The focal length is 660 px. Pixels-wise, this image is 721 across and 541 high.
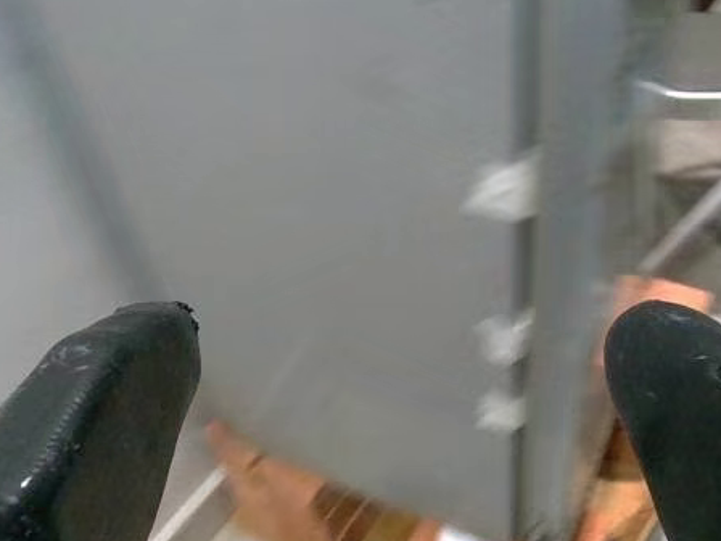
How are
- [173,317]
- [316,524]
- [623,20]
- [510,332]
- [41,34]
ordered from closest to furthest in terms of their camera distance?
[173,317] < [623,20] < [510,332] < [41,34] < [316,524]

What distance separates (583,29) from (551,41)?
16 mm

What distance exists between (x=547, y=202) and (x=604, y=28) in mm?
101

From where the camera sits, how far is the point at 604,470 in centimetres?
92.2

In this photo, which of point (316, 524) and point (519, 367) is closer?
point (519, 367)

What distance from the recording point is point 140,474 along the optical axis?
0.077 metres

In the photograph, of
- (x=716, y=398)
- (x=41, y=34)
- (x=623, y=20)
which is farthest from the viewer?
(x=41, y=34)

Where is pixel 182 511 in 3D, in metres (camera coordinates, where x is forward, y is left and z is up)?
(0.877, 0.243, -0.329)

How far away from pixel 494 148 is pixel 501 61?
5.1cm

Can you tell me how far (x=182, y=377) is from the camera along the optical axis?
95mm

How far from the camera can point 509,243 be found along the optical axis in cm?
41.0

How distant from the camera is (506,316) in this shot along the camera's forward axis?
0.447 meters

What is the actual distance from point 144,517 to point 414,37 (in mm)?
328

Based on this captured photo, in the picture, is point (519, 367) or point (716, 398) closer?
point (716, 398)

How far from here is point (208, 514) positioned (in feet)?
2.976

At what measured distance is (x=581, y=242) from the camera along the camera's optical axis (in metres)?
0.389

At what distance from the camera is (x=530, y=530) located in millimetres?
597

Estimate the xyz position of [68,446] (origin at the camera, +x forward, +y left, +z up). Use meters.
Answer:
(0.061, 0.028, -0.017)

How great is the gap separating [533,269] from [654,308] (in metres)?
0.327

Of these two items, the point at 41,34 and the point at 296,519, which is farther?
the point at 296,519

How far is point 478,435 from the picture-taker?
54.4 cm

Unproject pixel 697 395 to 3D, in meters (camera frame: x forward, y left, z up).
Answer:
(0.076, -0.040, -0.015)
